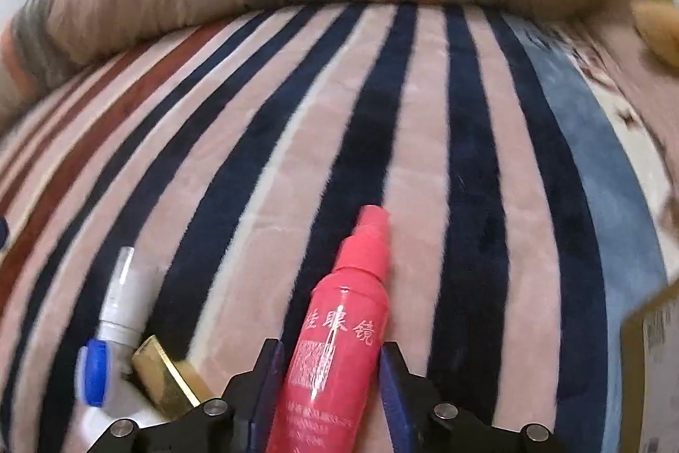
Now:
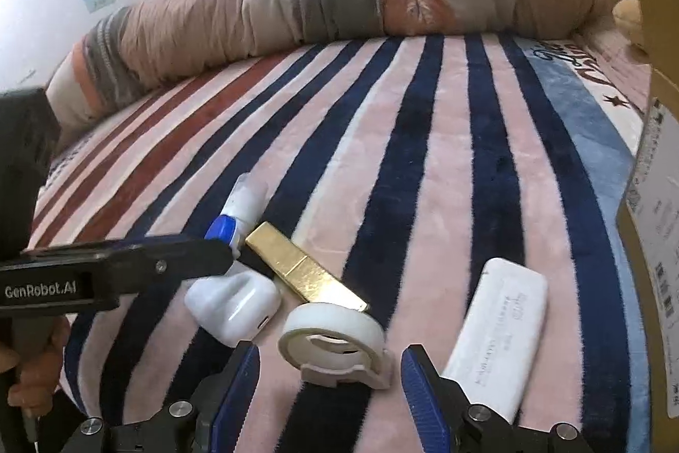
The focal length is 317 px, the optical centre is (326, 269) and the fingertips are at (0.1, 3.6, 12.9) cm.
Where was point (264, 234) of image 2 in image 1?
[150, 361]
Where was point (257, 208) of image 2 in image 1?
[147, 298]
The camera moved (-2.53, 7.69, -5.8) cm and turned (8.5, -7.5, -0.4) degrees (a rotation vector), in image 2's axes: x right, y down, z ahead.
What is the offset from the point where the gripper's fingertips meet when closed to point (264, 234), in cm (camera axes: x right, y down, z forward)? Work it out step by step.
Same point in image 1: (150, 361)
Lens distortion: large, but it has little effect on this depth
Without the rotation = (150, 361) rotated by (-8.5, 7.5, 0.4) degrees = (192, 406)
Shift in y = 406 − 234 = 172 px
Pixels from centre = 406 − 269 = 137 px
Depth = (focal length × move down − pixels from centre × move ahead) / shift = (317 × 7.69 − 137 × (-5.8)) / 172 = (2437.73 − (-794.6)) / 172 = 3232.33 / 172 = 18.8 cm
Right of the camera = (x − centre x) × depth / focal length = (264 − 326) × 18.8 / 317 = -3.7 cm
Down from the camera = (y − centre y) × depth / focal length = (234 − 269) × 18.8 / 317 = -2.1 cm
Offset = (right, down, depth) − fingertips = (-3.7, -2.1, 18.8) − (0.1, 3.6, 12.9) = (-3.8, -5.7, 5.9) cm
Between the fingers? no
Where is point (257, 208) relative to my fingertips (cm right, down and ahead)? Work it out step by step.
Same point in image 1: (147, 298)
Lens distortion: large, but it has little effect on this depth
Without the rotation = (147, 298) rotated by (-8.5, 7.5, 0.4) degrees = (194, 342)
Shift in y = 342 − 208 = 134 px
Pixels from centre = 342 − 269 = 73 px
Depth = (focal length × move down − pixels from centre × move ahead) / shift = (317 × 7.69 − 73 × (-5.8)) / 134 = (2437.73 − (-423.4)) / 134 = 2861.13 / 134 = 21.4 cm
Right of the camera = (x − centre x) × depth / focal length = (257 − 326) × 21.4 / 317 = -4.7 cm
Down from the camera = (y − centre y) × depth / focal length = (208 − 269) × 21.4 / 317 = -4.1 cm
Offset = (right, down, depth) − fingertips = (-4.7, -4.1, 21.4) − (0.1, 3.6, 12.9) = (-4.8, -7.7, 8.5) cm
Between the fingers? no
